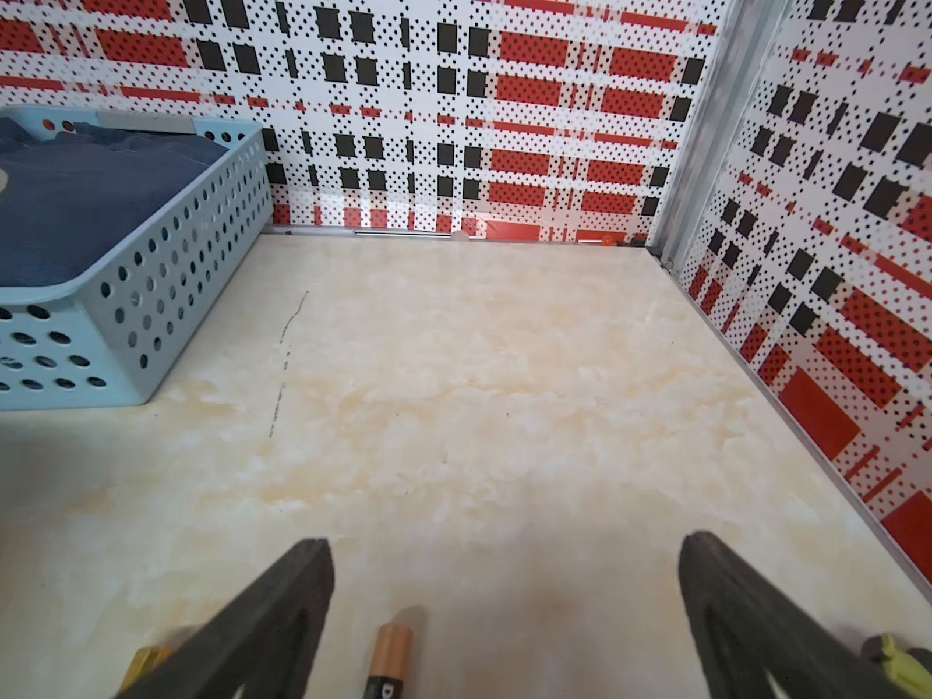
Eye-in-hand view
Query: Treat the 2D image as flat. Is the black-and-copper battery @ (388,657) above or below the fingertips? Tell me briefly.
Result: The black-and-copper battery @ (388,657) appears below the fingertips in the 2D image.
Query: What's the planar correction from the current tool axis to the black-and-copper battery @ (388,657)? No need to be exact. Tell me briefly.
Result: It's 45 millimetres left and 82 millimetres down.
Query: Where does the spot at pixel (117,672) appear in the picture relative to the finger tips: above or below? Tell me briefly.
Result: The spot at pixel (117,672) appears below the finger tips in the picture.
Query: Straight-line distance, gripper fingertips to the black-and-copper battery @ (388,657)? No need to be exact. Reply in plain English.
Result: Straight-line range from the fingertips to the black-and-copper battery @ (388,657): 96 millimetres.
